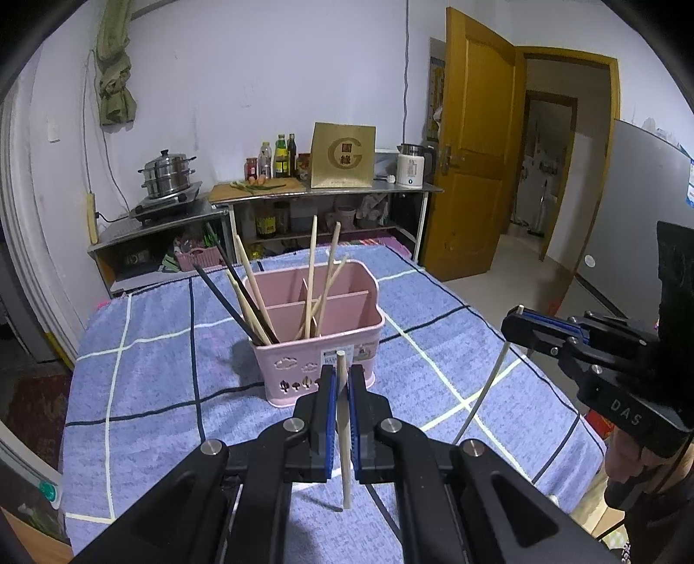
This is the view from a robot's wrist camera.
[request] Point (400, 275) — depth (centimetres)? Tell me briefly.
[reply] Seen from the camera, point (400, 275) lies at a depth of 58.0 centimetres.
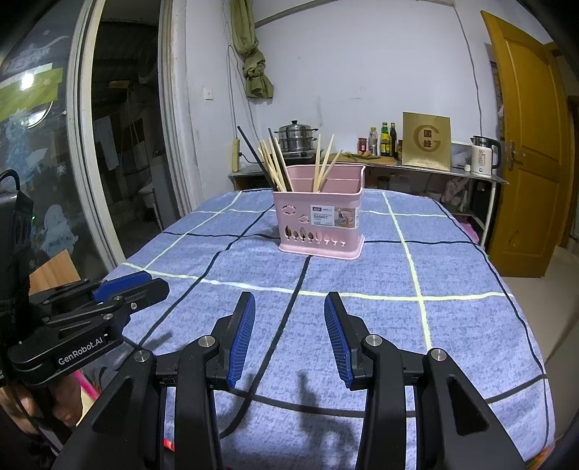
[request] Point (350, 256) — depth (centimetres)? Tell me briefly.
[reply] Seen from the camera, point (350, 256) lies at a depth of 35.5 centimetres.
